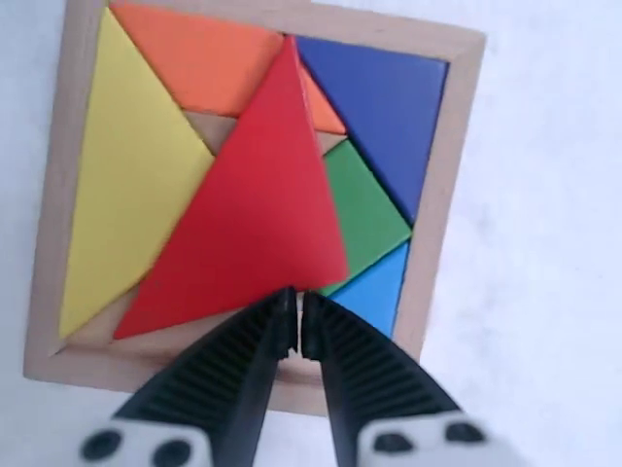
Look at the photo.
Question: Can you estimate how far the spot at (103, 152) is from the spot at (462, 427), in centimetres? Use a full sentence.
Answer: The actual distance between the spot at (462, 427) and the spot at (103, 152) is close to 12.0 cm.

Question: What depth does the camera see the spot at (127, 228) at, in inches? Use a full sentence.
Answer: Measured from the camera, the spot at (127, 228) is 5.3 in away.

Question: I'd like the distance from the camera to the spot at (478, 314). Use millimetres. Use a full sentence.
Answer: The z-distance from the camera to the spot at (478, 314) is 145 mm.

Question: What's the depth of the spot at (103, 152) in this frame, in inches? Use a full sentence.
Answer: The camera is separated from the spot at (103, 152) by 5.2 in.

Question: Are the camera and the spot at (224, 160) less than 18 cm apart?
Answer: Yes.

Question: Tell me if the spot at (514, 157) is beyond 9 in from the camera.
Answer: No.

